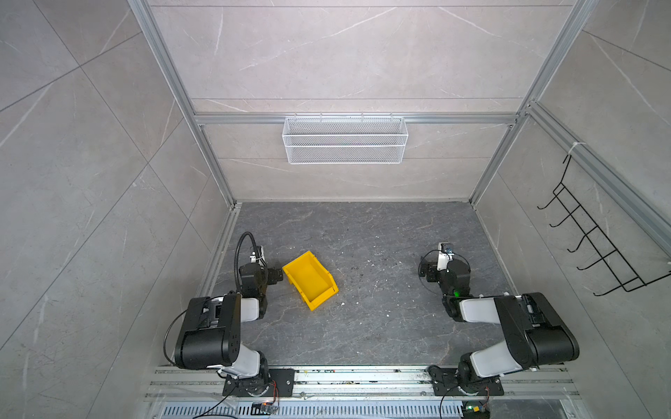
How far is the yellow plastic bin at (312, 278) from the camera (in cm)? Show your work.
Real span ≈ 19.0 cm
Endpoints: (297, 257), (327, 300)
Span in pixels = √((327 - 297)² + (300 - 257)²) = 52 px
Focal length ≈ 250 px
Depth = focal length × real span / span in pixels = 250 × 19.0 / 52 = 91.3 cm
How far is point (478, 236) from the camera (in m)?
1.11
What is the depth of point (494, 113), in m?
0.94
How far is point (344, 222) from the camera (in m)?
1.15
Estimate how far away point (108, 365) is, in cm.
62.2
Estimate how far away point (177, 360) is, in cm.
43.7
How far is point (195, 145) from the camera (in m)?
0.99
